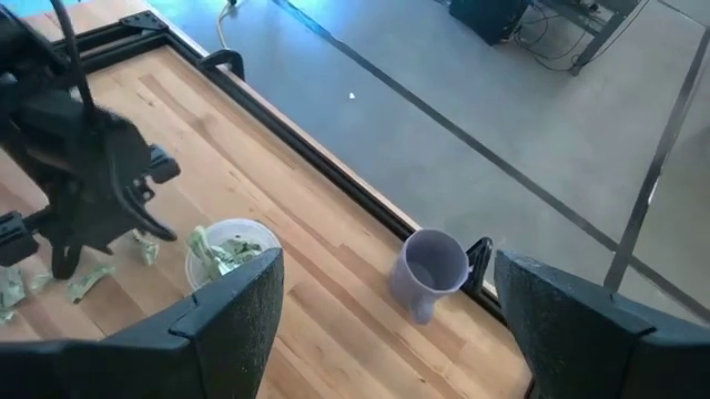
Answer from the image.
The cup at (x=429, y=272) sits 419 mm from the gripper's fingertips.
